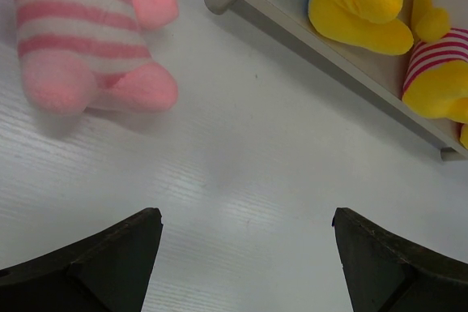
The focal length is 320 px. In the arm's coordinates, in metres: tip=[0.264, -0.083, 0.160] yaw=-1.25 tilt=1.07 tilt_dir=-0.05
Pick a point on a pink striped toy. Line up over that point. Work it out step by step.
Pink striped toy: pixel (88, 46)
Going straight down, the gripper lands at: (156, 208)
Gap right in the picture ≈ -0.062 m
Gap up in the picture ≈ 0.101 m
Picture right, in the arm's axes = (cos(yaw), sin(yaw)) = (cos(-1.25), sin(-1.25)) = (0.315, -0.949)
Picture up, in the arm's axes = (-sin(yaw), cos(yaw)) = (0.949, 0.315)
Move = gap right · picture right + gap up · picture up = -0.062 · (0.315, -0.949) + 0.101 · (0.949, 0.315) = (0.076, 0.091) m
Target = tip + move = (0.264, -0.083) + (0.076, 0.091) = (0.340, 0.008) m
Length of the move = √(0.076² + 0.091²) = 0.119 m
Lined up already (within 0.02 m)? 0.119 ≥ 0.02, so no
